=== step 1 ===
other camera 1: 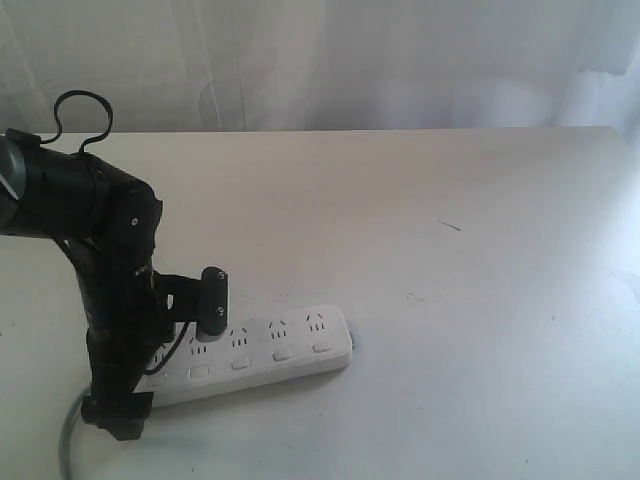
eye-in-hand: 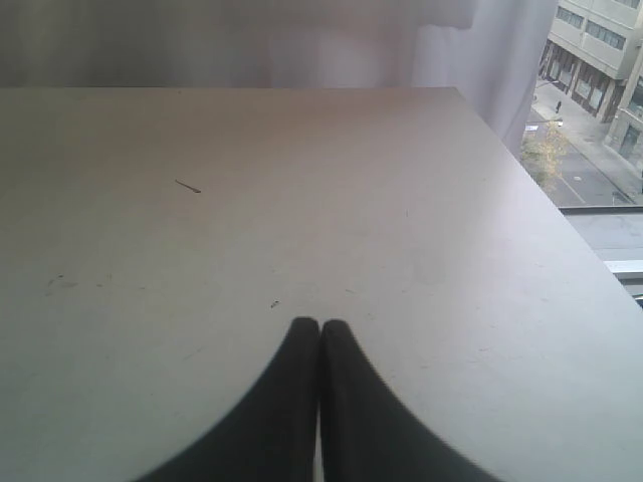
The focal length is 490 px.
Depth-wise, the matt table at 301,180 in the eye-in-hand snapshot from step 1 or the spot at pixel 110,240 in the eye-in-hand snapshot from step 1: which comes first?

the spot at pixel 110,240 in the eye-in-hand snapshot from step 1

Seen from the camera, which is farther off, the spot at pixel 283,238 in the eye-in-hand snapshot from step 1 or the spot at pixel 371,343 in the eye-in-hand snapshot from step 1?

the spot at pixel 283,238 in the eye-in-hand snapshot from step 1

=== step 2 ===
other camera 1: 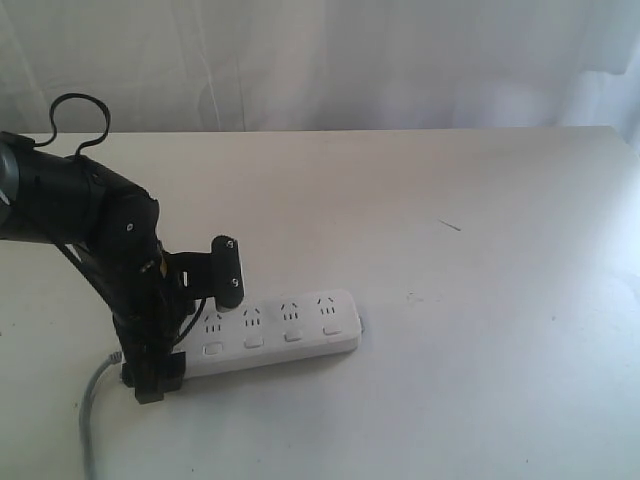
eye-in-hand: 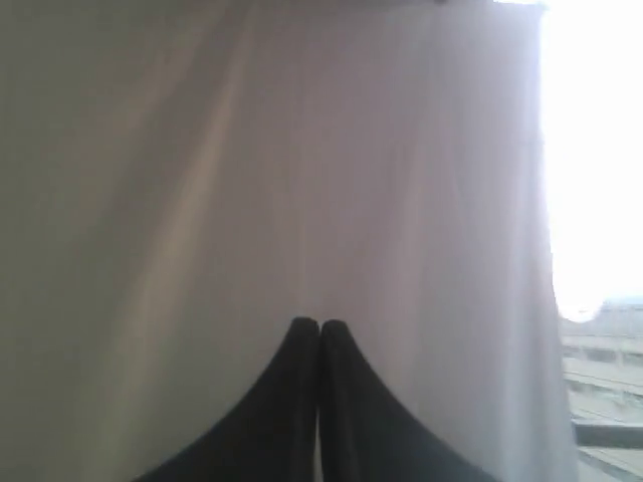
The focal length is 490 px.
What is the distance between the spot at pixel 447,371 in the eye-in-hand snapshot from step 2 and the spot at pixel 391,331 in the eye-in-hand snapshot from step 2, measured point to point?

about 7 cm

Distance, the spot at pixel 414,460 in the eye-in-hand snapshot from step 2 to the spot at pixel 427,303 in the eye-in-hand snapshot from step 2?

about 46 cm

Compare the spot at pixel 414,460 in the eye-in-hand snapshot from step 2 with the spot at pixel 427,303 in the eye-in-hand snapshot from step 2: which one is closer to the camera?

the spot at pixel 414,460 in the eye-in-hand snapshot from step 2

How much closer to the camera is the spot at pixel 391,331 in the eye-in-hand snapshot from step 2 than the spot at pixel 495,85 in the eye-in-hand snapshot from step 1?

24 cm

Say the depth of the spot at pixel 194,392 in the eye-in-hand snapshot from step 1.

about 29 cm

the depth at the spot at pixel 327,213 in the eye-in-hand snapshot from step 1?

about 44 cm

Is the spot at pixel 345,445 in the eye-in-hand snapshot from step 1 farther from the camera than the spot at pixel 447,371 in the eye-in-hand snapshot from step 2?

no

